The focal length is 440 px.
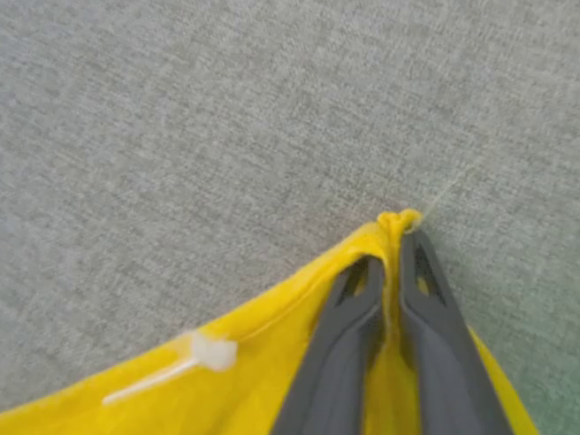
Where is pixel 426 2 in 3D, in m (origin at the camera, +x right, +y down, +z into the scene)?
(0.033, -0.054, 0.100)

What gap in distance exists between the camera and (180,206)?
10.8cm

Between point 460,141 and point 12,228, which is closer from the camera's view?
point 460,141

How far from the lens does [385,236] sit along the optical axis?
9.3 cm

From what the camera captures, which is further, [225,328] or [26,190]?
[26,190]

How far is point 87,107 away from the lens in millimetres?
117

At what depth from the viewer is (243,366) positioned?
0.09 m

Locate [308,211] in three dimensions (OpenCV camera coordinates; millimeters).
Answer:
(4, -1, 100)

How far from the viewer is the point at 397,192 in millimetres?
96

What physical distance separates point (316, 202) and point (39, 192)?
66 mm

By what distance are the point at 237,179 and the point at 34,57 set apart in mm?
64

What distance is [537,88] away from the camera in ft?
0.30

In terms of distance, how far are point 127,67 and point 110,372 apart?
0.232 ft

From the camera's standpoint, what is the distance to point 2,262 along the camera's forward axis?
0.383 ft

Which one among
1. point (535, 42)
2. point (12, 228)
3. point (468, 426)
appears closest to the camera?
point (468, 426)

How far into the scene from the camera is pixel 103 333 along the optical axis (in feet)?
0.35

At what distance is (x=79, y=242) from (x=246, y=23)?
6.5 cm

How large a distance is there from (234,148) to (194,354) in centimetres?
4.5

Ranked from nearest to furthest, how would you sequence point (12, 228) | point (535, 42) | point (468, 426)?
point (468, 426) < point (535, 42) < point (12, 228)

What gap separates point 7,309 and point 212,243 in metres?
0.05

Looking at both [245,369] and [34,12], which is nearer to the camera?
[245,369]

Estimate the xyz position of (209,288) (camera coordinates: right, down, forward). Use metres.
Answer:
(-0.017, 0.015, 0.103)

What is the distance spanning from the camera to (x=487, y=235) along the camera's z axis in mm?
90
